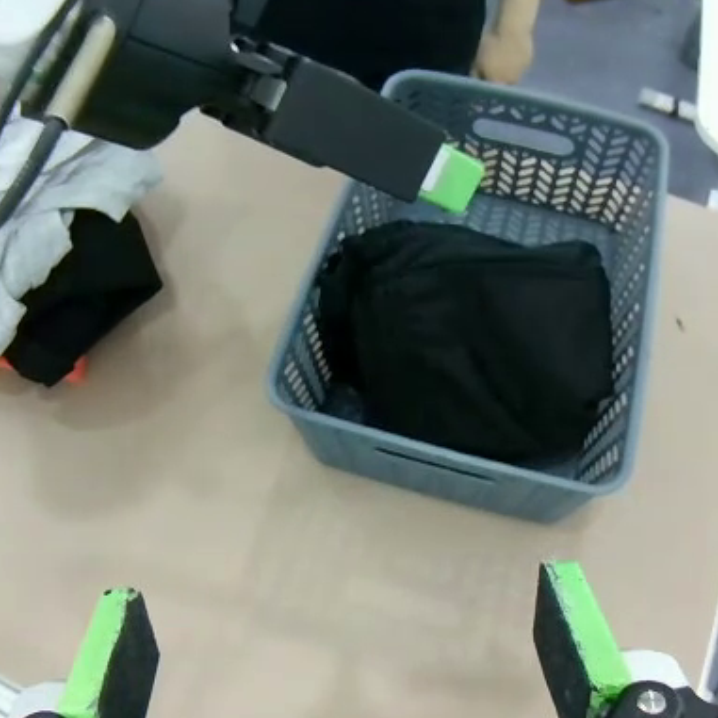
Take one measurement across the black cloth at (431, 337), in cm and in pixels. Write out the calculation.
Physical span ~ 19.4 cm
Opposite edges: (321, 324), (611, 360)
Span in pixels = sqrt((611 - 321)**2 + (360 - 324)**2) = 292 px
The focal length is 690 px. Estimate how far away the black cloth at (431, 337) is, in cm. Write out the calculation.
Depth = focal length * physical span / span in pixels = 690 * 19.4 / 292 = 45.8 cm
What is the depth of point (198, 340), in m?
0.559
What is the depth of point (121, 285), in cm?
50.6
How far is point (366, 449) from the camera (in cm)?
43.0
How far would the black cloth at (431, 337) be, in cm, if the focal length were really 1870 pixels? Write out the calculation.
Depth = focal length * physical span / span in pixels = 1870 * 19.4 / 292 = 124.2 cm
